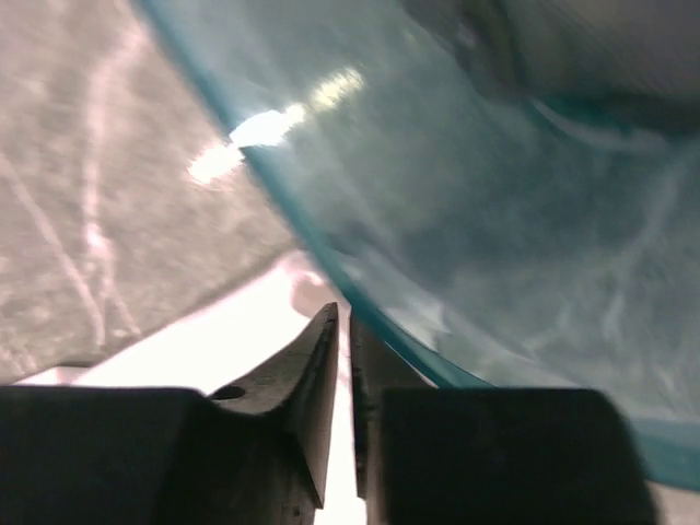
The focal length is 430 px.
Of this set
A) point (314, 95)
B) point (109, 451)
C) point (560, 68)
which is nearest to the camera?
point (109, 451)

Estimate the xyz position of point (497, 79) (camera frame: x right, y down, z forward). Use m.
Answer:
(0.040, -0.052, 0.123)

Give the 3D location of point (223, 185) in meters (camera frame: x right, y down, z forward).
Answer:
(-0.052, -0.029, 0.165)

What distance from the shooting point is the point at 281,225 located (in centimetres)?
16.7

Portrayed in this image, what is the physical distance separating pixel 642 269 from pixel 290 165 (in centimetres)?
12.3

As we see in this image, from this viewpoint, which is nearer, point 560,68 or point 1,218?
point 560,68

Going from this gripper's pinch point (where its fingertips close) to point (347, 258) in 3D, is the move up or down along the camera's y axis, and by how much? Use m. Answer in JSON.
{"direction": "up", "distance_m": 0.019}

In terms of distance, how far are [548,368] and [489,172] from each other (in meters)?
0.08

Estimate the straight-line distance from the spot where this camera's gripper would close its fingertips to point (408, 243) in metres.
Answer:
0.04

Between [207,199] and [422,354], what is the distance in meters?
0.11

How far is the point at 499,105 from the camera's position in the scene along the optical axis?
126 millimetres

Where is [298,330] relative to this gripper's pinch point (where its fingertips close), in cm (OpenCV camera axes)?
(-2.2, 1.3, 4.2)

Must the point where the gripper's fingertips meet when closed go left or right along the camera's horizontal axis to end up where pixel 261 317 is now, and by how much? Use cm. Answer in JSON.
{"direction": "left", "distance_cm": 3.8}

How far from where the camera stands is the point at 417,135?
5.39 inches

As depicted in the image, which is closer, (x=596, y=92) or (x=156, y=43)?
(x=596, y=92)

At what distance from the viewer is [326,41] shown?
0.13m

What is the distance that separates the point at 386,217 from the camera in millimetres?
153

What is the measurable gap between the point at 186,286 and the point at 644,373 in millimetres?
190

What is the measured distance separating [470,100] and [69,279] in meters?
0.21

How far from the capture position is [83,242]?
0.20 meters

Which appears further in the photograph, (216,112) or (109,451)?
(216,112)

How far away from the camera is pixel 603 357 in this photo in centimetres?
15.7

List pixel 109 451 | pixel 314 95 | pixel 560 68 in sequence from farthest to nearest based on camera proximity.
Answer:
1. pixel 314 95
2. pixel 560 68
3. pixel 109 451

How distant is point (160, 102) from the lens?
0.15m

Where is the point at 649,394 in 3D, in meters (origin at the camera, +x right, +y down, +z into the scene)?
(0.109, 0.050, 0.160)

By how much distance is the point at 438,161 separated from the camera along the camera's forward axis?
13.9 cm

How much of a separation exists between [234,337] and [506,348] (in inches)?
4.82
